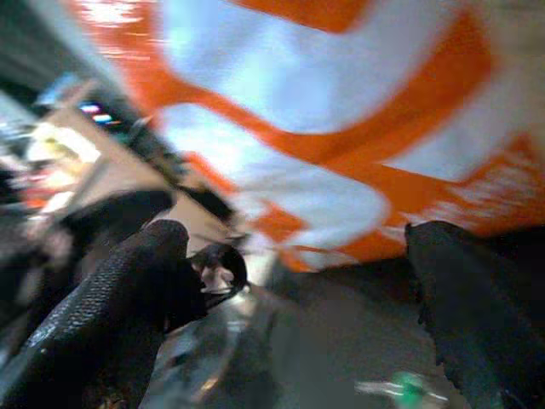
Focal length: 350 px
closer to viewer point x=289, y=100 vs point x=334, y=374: point x=289, y=100
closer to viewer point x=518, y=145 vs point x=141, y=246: point x=141, y=246
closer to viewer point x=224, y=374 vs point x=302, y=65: point x=302, y=65
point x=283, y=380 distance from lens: 12.2 inches
